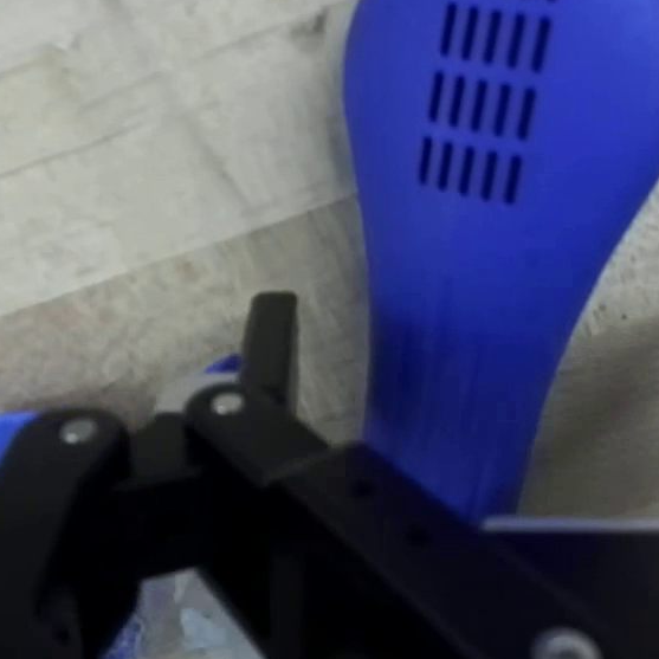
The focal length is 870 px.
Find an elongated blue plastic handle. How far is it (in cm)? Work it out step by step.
Pixel: (521, 55)
Edges: (344, 81), (635, 213)
Apparent span = √((635 − 344)² + (213 − 81)²) = 320 px
Actual span ≈ 5.1 cm
Distance = focal length × actual span / apparent span = 870 × 5.1 / 320 = 13.9 cm
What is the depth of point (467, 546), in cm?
8.4
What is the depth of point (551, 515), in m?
0.199
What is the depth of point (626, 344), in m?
0.185
